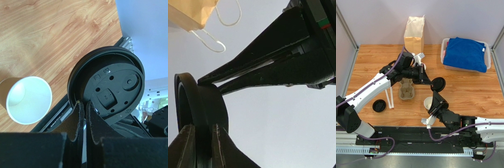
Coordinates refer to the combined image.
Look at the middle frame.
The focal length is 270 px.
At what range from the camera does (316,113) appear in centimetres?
85.1

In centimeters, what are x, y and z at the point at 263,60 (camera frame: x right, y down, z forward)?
(0.7, -1.6, 18.3)

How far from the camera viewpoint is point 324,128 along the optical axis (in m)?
0.873

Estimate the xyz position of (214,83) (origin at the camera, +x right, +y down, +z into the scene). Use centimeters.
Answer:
(-2.6, -0.1, 18.3)

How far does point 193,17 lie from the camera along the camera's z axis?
477mm

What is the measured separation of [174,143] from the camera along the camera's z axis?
0.100 m

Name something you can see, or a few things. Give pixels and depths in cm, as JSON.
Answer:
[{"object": "lid", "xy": [199, 101], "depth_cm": 14.8}]

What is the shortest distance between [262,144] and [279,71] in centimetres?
67.5

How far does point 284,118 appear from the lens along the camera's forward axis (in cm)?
82.5

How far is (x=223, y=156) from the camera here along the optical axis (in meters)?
0.089

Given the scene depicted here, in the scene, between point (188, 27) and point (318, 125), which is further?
point (318, 125)

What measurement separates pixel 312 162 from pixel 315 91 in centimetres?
23.9

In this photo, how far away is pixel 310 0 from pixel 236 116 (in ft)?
2.031

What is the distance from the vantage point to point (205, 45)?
0.697 meters

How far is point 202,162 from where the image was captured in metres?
0.134

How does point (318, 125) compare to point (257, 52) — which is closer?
point (257, 52)

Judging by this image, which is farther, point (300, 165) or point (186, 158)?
point (300, 165)

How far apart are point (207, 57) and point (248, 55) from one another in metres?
0.544
